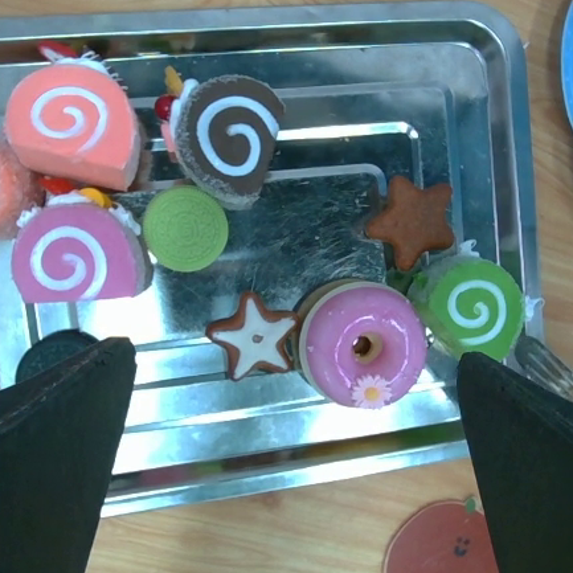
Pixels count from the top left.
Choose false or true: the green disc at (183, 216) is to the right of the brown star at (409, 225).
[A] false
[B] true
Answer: [A]
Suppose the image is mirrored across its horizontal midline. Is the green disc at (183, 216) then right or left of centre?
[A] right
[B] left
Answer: [B]
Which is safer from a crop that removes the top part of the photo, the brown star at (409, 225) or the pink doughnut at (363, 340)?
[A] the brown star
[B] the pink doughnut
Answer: [B]
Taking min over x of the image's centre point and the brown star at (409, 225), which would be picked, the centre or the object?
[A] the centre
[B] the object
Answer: [A]
